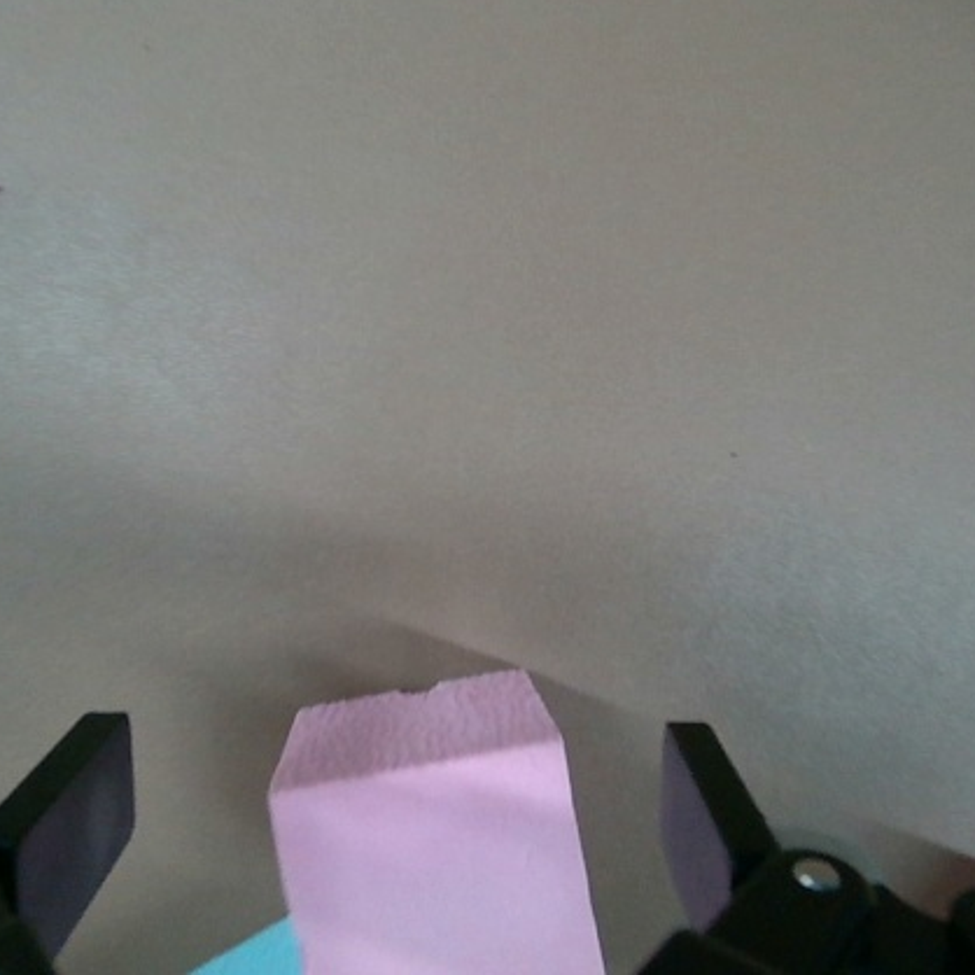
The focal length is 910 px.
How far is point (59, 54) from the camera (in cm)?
23.4
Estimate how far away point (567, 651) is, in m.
0.240
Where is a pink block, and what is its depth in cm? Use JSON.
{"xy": [425, 824], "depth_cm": 17.7}
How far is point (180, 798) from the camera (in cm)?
23.4
